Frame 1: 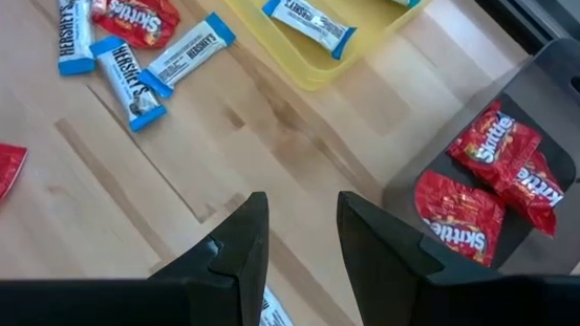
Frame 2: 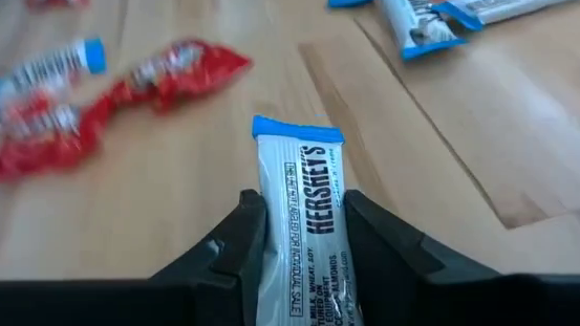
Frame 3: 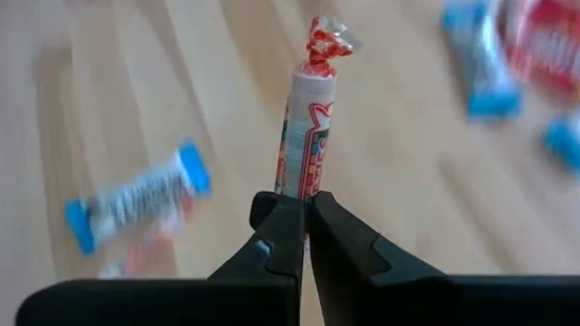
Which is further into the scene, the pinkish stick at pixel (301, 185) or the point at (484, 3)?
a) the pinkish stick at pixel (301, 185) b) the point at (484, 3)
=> b
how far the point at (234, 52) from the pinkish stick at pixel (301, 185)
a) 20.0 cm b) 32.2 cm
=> a
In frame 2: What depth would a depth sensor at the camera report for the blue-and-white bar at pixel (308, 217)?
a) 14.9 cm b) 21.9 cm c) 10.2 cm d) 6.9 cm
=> c
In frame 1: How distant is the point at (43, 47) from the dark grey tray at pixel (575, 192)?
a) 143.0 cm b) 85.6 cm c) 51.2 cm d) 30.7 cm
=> c
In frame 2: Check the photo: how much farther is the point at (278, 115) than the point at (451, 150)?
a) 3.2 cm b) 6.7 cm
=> a
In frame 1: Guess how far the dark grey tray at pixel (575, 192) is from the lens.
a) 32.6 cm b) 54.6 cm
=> a
